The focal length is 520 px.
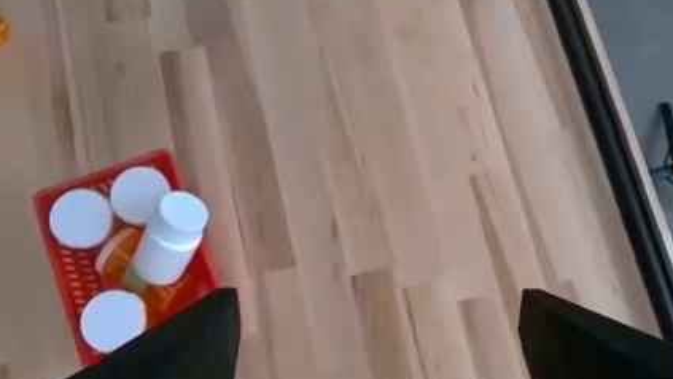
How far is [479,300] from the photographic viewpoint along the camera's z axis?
1.533 feet

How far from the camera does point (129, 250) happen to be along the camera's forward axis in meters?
0.399

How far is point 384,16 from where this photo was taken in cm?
53.8

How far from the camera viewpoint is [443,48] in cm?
53.4

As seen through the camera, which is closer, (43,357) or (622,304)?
(43,357)

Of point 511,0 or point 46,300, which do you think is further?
point 511,0

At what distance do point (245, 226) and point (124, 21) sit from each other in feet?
0.781

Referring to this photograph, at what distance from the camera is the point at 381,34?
533mm

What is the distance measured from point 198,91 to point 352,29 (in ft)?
0.545

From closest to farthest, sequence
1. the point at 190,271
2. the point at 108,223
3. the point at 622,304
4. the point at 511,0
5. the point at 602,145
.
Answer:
the point at 108,223, the point at 190,271, the point at 622,304, the point at 602,145, the point at 511,0

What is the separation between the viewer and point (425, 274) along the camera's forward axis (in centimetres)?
46.9

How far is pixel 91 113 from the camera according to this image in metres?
0.484

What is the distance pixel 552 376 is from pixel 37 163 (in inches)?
19.30

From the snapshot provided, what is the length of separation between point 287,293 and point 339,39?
0.846 ft

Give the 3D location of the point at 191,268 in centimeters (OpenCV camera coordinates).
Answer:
(-12.0, 6.5, 42.3)

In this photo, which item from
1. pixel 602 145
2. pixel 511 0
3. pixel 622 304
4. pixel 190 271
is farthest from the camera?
pixel 511 0

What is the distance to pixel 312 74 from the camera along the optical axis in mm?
514

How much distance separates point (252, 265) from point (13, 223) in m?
0.213

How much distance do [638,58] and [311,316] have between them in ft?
4.975

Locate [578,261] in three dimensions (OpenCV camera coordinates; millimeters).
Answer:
(229, 69, 484)

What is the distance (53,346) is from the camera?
1.398 feet

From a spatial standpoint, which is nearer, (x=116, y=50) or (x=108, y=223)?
(x=108, y=223)

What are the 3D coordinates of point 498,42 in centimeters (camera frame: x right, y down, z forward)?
(16.8, -15.1, 54.2)
